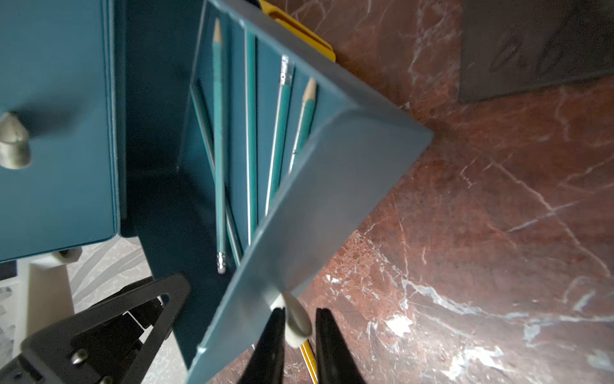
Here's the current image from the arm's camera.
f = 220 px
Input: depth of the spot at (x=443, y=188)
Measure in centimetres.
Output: Approx. 14.1 centimetres.
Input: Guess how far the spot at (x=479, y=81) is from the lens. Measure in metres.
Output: Approx. 0.122 metres.
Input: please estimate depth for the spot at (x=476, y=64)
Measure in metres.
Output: Approx. 0.123 metres.
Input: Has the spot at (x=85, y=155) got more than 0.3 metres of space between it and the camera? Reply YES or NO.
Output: NO.
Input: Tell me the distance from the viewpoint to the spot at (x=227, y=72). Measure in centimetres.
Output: Approx. 15.7 centimetres.
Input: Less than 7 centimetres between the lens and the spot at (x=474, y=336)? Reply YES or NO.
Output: NO.
